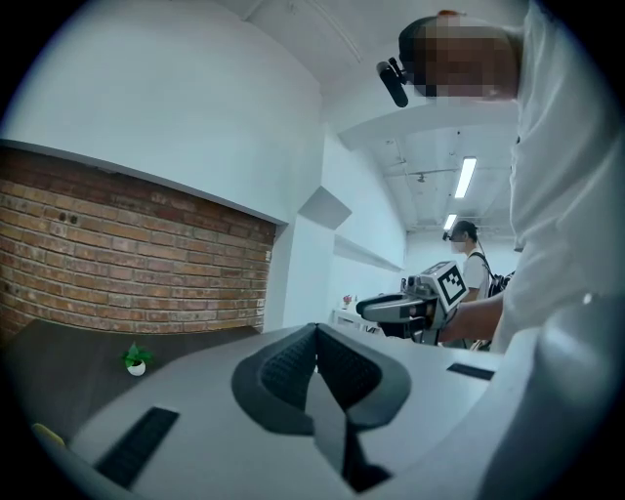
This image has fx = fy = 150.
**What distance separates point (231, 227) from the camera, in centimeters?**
74.8

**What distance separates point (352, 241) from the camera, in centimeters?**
148.7

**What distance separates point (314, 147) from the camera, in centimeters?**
84.1

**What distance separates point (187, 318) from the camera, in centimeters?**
55.7

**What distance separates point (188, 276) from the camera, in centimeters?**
58.1

